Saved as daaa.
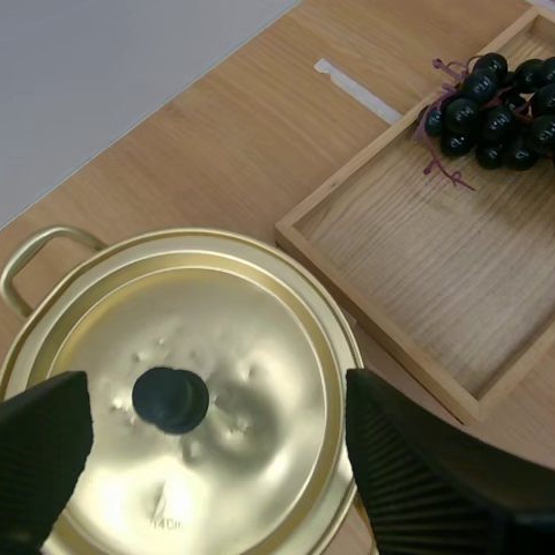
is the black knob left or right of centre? left
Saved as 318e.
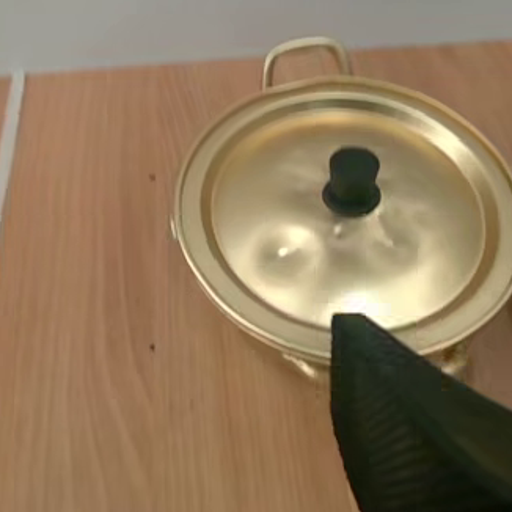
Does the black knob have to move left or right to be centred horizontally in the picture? left
